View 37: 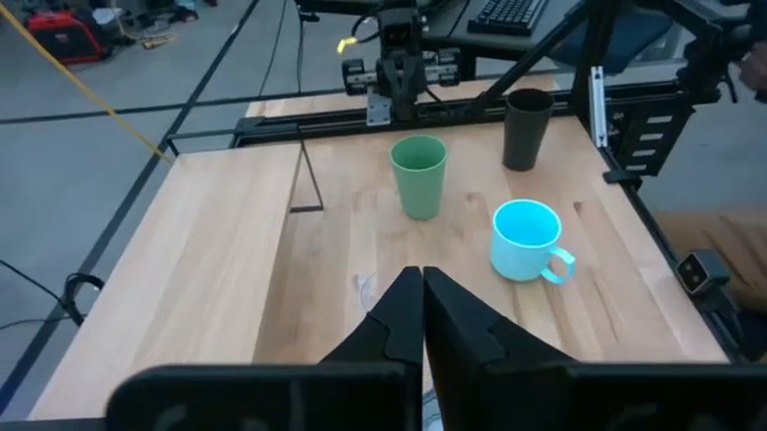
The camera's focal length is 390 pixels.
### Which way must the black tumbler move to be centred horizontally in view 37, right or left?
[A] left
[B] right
A

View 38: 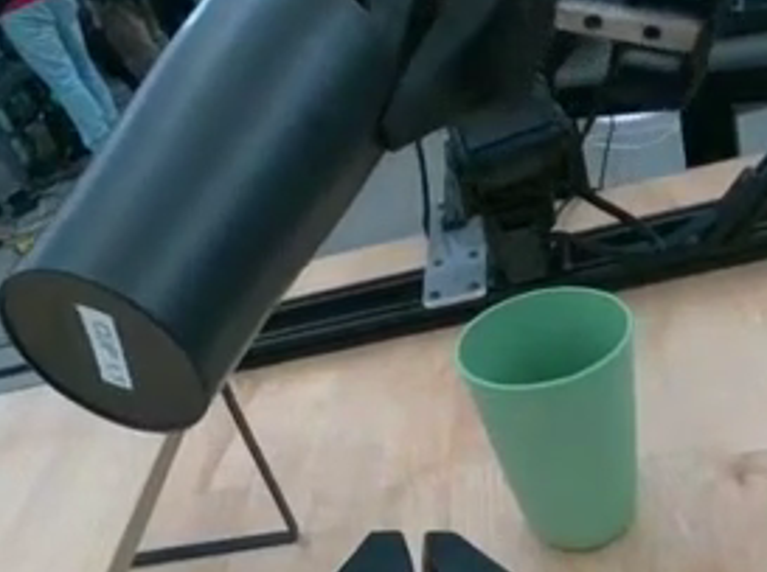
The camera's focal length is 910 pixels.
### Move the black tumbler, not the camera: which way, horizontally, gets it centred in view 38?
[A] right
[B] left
A

